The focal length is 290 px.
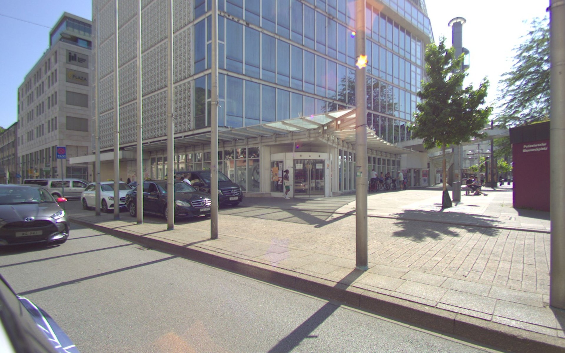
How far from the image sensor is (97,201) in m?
14.3

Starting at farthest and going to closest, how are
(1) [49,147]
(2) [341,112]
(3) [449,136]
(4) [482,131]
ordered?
1. (1) [49,147]
2. (2) [341,112]
3. (3) [449,136]
4. (4) [482,131]

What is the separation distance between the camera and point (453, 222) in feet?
28.1

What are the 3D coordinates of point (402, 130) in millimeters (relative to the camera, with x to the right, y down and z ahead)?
(16902, -5964, 39833)

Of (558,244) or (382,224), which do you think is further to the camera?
(382,224)

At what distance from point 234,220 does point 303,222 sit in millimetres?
2455

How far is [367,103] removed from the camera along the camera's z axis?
455 centimetres

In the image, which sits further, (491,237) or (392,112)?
(392,112)

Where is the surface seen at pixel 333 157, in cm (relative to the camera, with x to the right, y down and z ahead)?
(389, -122, 2050)

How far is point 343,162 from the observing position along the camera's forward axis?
71.4 ft

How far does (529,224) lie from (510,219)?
0.82m

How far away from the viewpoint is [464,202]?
14415 mm

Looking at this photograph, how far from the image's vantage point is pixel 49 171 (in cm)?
5350

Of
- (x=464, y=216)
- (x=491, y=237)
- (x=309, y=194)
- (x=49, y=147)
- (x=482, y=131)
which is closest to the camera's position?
(x=491, y=237)

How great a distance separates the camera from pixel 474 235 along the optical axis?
6.96 m

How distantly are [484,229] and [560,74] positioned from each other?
5.83 m

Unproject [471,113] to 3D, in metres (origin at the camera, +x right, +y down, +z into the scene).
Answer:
(7.53, -2.36, 11.42)

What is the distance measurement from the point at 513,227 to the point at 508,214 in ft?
9.00

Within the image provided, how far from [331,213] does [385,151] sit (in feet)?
65.6

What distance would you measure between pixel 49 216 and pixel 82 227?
123 inches

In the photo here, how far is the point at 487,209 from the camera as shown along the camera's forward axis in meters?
11.6

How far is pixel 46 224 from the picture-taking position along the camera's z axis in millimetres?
7158

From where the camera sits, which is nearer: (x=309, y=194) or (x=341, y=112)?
(x=341, y=112)
